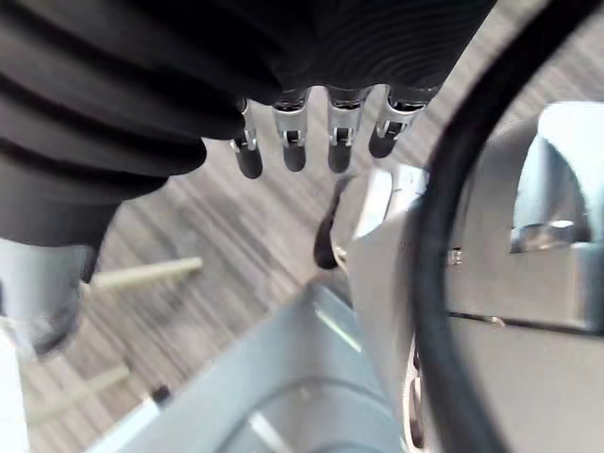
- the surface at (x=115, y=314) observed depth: 76.5 centimetres
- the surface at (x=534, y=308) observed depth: 7.3 centimetres
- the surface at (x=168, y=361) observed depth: 72.9 centimetres
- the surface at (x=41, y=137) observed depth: 5.0 centimetres
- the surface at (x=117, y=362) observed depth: 77.8 centimetres
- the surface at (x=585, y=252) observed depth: 6.3 centimetres
